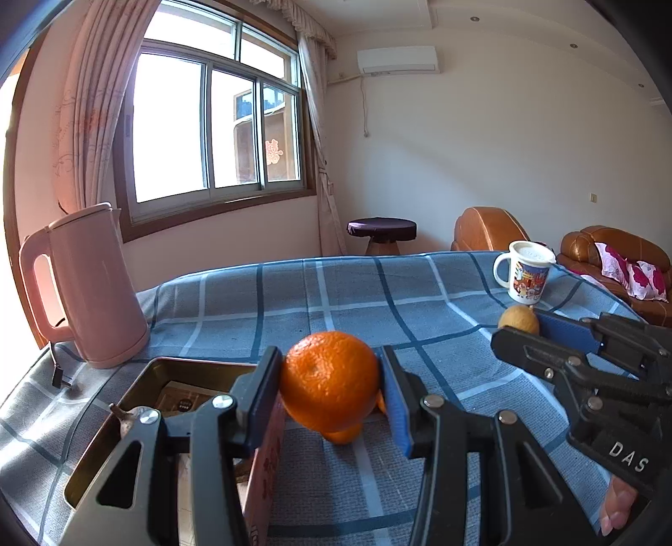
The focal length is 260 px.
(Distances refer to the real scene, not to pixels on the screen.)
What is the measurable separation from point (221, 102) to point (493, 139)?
232.6 cm

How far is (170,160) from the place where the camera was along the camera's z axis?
41.37 inches

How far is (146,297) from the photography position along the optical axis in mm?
410

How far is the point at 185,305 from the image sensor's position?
0.40 m

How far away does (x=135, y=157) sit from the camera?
0.84m

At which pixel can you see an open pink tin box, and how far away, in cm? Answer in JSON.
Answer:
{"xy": [156, 373], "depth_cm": 22.6}

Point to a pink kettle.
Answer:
[85, 284]

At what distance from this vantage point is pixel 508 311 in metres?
0.11

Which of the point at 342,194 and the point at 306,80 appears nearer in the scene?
the point at 306,80

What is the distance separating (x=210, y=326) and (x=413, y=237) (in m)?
1.98

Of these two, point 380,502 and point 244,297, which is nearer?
point 380,502

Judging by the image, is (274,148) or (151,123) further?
(274,148)

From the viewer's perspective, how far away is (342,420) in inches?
3.69

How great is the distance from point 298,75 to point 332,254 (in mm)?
1863

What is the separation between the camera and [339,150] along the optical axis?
2.38m

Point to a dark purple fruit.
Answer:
(130, 420)

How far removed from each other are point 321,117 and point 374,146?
59.8 cm

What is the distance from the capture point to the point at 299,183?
2.19 metres

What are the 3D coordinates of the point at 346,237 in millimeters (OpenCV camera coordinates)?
(186, -506, 2593)

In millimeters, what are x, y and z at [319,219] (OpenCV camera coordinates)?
(-89, -666, 2459)
